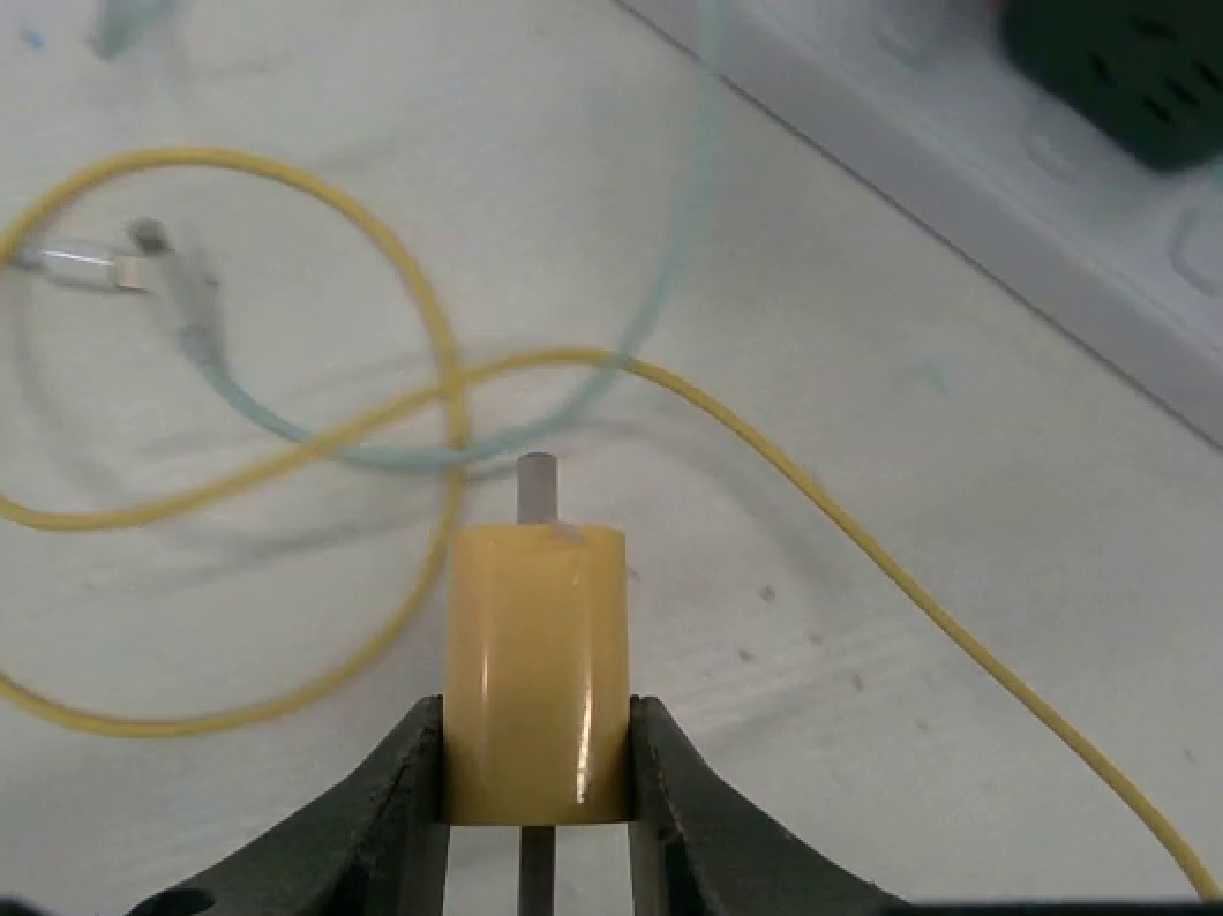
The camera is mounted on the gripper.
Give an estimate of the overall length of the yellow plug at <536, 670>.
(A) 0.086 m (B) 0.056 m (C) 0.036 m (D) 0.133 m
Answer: B
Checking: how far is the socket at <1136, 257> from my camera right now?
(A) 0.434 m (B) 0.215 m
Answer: B
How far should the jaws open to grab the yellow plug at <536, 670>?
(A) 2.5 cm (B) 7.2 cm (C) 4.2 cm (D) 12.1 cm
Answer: A
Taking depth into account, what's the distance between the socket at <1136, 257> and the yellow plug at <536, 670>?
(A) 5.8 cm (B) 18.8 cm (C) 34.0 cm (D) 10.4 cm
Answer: B
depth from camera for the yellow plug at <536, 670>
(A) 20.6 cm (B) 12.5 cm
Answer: B
